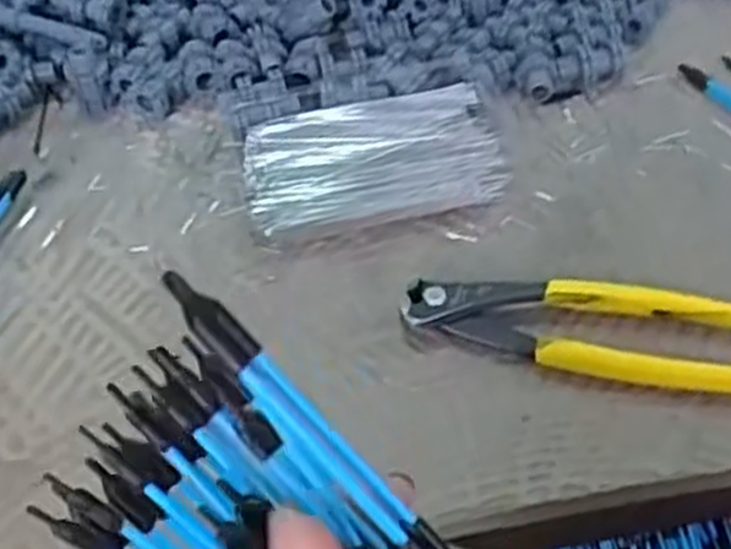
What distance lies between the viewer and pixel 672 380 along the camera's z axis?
381mm

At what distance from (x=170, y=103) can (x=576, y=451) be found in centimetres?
30.7

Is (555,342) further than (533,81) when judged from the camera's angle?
No

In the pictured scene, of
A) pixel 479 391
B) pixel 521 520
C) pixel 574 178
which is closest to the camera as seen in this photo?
pixel 521 520

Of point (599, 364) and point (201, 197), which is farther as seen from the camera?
point (201, 197)

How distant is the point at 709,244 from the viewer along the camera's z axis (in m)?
0.443

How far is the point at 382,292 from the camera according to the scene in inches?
17.26

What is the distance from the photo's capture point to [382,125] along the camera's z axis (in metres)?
0.499

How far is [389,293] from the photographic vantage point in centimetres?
43.7

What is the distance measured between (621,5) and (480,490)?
0.318 m

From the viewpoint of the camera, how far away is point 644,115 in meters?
0.502

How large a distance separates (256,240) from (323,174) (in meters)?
0.051

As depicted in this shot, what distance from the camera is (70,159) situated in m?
0.525

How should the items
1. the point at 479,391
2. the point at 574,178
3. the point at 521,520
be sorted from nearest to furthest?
the point at 521,520 < the point at 479,391 < the point at 574,178

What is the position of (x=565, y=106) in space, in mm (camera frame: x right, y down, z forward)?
(110, -93, 515)

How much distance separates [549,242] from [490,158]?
0.181 ft

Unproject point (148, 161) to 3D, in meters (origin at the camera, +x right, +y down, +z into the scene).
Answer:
(-0.119, -0.062, 0.519)

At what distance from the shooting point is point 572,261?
1.430ft

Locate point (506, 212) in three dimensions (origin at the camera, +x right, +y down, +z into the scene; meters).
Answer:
(0.070, -0.031, 0.462)

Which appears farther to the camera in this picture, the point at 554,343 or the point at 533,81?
the point at 533,81

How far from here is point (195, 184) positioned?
0.499 metres

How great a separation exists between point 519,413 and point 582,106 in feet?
0.671

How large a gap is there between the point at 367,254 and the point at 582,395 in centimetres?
12.7
